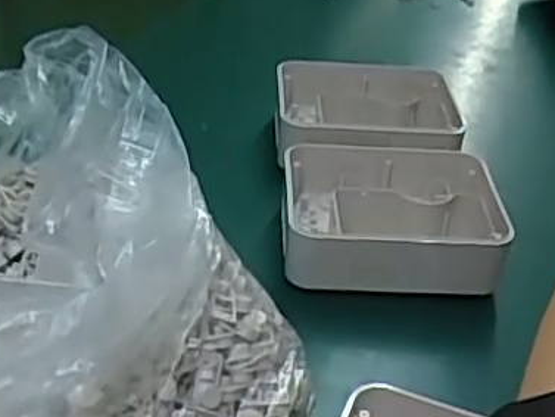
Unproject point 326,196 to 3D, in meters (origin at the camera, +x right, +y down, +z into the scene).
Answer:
(0.031, -0.007, 0.525)

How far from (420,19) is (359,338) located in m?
0.49

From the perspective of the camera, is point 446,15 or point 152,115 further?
point 446,15

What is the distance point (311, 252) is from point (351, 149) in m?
0.10

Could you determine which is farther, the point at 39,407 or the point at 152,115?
the point at 152,115

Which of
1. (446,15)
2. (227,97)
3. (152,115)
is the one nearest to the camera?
(152,115)

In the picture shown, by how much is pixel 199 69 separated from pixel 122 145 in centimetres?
54.4

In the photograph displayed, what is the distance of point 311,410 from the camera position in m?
0.40

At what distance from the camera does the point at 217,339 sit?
0.36m

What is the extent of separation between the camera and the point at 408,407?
363 mm

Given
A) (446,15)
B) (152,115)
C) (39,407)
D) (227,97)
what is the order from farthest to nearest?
(227,97) > (446,15) > (152,115) > (39,407)

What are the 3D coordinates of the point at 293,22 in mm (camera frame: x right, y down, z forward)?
(17, -197, 891)

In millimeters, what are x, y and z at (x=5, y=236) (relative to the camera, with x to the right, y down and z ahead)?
(-135, 14, 418)

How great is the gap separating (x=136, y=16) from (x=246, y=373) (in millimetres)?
668

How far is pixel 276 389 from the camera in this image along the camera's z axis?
36.9cm

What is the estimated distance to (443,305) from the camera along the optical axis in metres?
0.48

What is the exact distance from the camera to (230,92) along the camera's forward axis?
3.186ft

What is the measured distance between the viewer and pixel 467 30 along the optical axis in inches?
35.06

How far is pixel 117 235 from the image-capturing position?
1.214 feet

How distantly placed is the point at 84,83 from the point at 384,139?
0.628ft

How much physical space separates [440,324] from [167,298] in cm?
21.1

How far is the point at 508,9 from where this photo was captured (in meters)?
0.91
